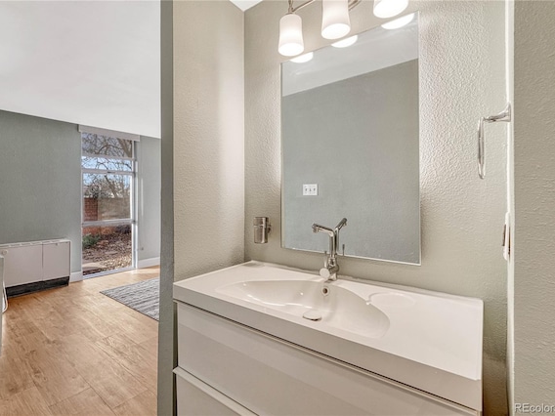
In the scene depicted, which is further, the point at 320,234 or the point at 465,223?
the point at 320,234

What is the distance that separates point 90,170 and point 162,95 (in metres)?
4.06

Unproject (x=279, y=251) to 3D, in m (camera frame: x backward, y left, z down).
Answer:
(-1.49, -0.01, 0.24)

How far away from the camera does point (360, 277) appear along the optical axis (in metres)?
1.23

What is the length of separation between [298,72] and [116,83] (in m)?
2.14

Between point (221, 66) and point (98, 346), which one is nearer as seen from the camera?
point (221, 66)

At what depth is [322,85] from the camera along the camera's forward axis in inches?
53.4

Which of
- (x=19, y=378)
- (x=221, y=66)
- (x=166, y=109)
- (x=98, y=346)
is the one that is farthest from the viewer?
(x=98, y=346)

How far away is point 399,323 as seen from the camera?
2.63ft

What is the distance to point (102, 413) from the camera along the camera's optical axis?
156 centimetres

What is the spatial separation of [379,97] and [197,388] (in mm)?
1415

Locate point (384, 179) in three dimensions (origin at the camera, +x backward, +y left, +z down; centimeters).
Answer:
(-118, -46, -12)

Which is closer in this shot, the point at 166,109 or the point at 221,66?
the point at 166,109

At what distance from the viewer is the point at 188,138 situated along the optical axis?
1.27 meters

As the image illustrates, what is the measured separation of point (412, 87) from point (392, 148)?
9.8 inches

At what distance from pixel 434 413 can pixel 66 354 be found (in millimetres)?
2700

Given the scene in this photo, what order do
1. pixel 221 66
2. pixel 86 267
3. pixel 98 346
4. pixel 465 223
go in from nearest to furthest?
pixel 465 223 < pixel 221 66 < pixel 98 346 < pixel 86 267

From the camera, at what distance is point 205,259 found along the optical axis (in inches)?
53.6

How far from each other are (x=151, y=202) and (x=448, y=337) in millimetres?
5232

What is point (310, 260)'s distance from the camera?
1388 mm

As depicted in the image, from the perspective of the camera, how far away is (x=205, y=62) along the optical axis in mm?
1356

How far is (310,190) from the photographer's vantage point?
4.57 feet

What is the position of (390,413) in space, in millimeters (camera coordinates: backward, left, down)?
(-641, -262, 481)
